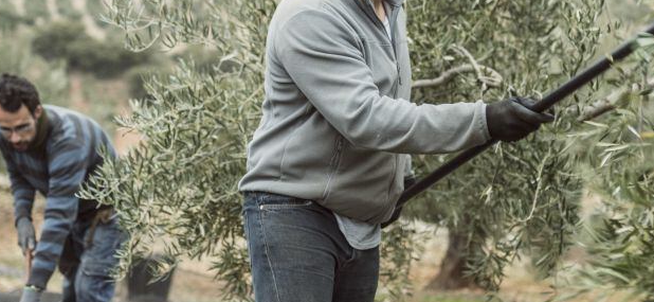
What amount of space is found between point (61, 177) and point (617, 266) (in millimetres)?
3931

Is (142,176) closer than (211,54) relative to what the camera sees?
Yes

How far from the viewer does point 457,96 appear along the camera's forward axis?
521 centimetres

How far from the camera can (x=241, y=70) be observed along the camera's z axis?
5.54 metres

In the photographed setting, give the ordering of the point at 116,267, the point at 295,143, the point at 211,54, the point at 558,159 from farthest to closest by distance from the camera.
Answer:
the point at 211,54 > the point at 116,267 > the point at 558,159 > the point at 295,143

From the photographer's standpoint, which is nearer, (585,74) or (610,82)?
(585,74)

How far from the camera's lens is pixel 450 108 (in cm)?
324

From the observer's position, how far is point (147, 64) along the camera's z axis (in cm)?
4417

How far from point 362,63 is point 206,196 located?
1.92 meters

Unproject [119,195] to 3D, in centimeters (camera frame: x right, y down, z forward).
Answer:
(-104, 22, 503)

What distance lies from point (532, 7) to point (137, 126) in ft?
7.00

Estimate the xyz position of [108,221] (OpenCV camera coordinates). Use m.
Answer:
(-1.36, 0.44, 6.22)

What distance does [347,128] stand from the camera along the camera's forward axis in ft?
10.7

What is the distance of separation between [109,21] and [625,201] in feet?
10.7

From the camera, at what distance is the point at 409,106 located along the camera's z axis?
3236 mm

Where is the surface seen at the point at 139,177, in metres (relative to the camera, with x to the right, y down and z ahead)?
(-0.93, 0.13, 4.94)

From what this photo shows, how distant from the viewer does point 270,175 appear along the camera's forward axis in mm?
3541

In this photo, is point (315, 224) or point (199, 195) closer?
point (315, 224)

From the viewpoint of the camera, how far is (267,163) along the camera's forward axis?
354cm

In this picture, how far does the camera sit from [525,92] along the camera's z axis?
4.76 meters

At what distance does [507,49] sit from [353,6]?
182 cm

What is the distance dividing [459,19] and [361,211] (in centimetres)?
191

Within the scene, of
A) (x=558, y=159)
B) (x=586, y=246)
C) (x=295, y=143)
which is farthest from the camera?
(x=558, y=159)
